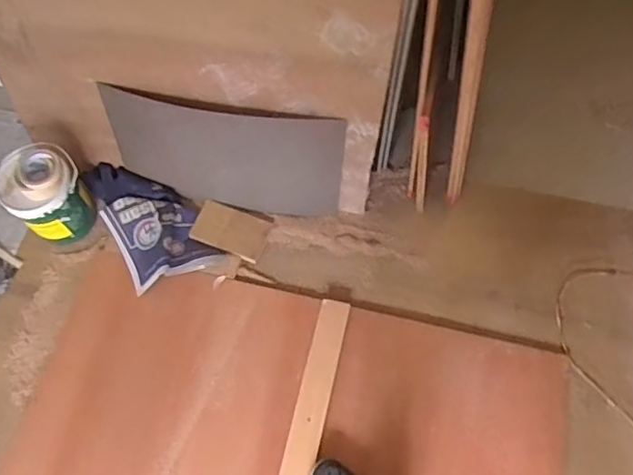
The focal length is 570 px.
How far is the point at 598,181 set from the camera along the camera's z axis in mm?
1592

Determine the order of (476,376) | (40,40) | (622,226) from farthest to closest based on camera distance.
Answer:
(622,226) > (476,376) > (40,40)

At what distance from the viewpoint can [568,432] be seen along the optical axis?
129.3cm

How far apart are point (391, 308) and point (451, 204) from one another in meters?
0.318

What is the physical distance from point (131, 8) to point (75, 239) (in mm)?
628

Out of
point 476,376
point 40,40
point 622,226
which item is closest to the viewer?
point 40,40

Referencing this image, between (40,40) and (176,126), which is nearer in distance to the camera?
(40,40)

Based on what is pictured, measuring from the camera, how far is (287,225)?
1491 millimetres

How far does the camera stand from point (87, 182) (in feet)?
4.996

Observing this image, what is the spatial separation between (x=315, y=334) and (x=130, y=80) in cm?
72.0

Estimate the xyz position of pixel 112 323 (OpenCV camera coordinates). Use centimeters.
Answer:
(-49.8, 20.9, 138.0)

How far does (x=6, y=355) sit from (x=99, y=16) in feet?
2.683

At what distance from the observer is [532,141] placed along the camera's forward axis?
159.8 cm

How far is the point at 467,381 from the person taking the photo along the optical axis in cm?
132.4

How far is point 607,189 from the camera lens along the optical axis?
1589 mm

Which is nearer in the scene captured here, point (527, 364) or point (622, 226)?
point (527, 364)

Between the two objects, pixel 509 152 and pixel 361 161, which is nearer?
pixel 361 161

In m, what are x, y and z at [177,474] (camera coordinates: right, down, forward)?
(-0.306, 0.523, 1.250)

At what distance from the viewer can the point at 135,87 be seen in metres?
1.267

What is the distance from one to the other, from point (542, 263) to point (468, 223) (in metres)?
0.209

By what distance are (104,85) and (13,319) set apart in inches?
24.38

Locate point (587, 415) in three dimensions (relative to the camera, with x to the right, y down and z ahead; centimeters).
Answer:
(62.0, 40.8, 130.7)

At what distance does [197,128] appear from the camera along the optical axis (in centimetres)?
133.3
